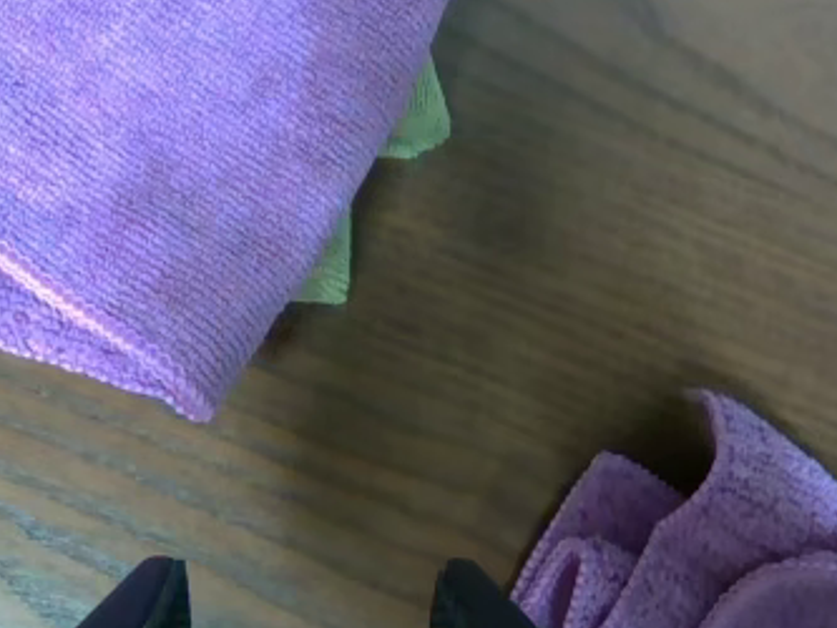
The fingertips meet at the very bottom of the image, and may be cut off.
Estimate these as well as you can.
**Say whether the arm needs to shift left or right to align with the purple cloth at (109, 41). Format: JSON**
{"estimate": "left"}

